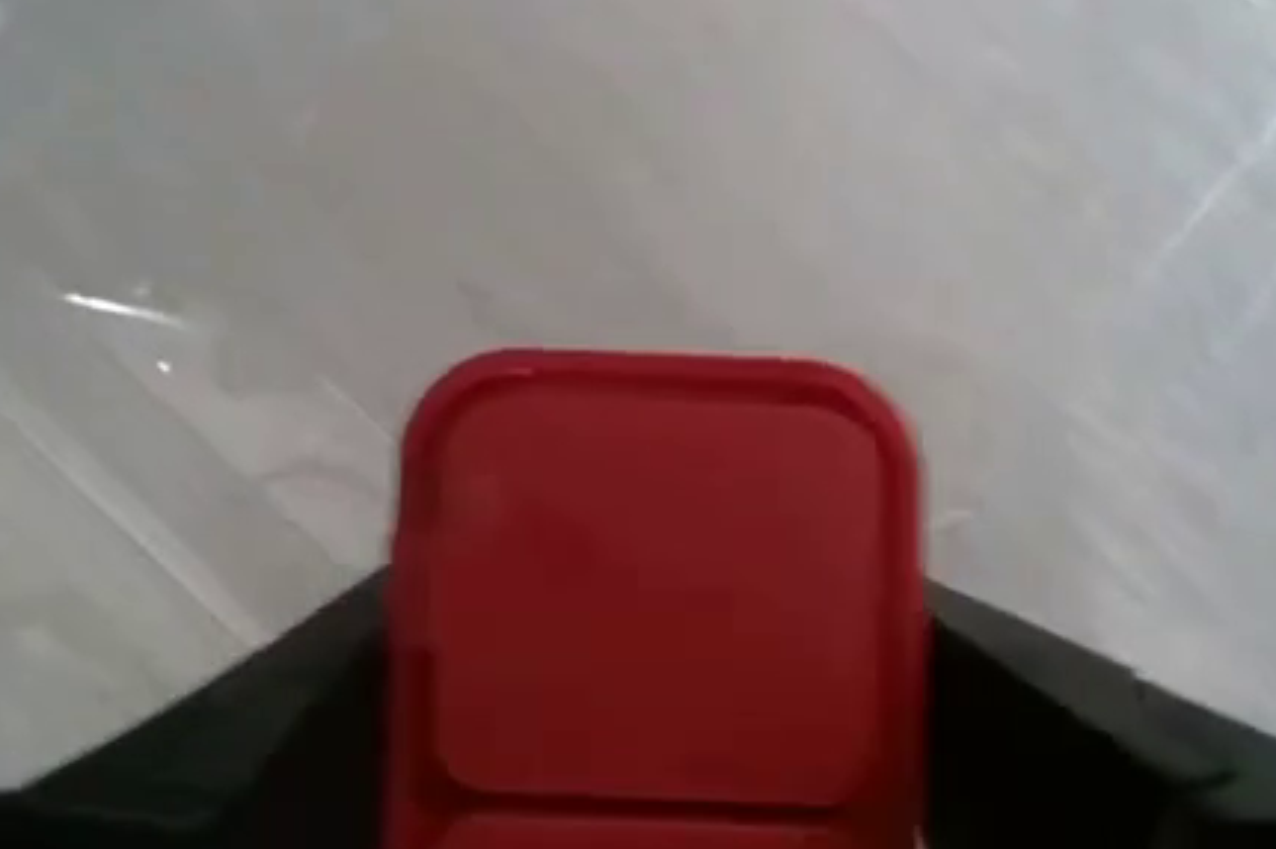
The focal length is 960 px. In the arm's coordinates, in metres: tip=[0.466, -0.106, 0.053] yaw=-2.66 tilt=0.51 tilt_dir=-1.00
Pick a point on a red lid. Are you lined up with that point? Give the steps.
Red lid: at (654, 583)
Spot straight below the gripper: (647, 601)
Gap right in the picture ≈ 0.000 m
Gap up in the picture ≈ 0.001 m
Picture right, in the arm's axes = (cos(yaw), sin(yaw)) = (cos(-2.66), sin(-2.66)) = (-0.886, -0.463)
Picture up, in the arm's axes = (-sin(yaw), cos(yaw)) = (0.463, -0.886)
Move = gap right · picture right + gap up · picture up = 0.000 · (-0.886, -0.463) + 0.001 · (0.463, -0.886) = (0.000, -0.001) m
New position = tip + move = (0.466, -0.106) + (0.000, -0.001) = (0.466, -0.107) m
Distance to move = √(0.000² + (-0.001)²) = 0.001 m
Lined up (within 0.02 m)? 0.001 < 0.02, so yes
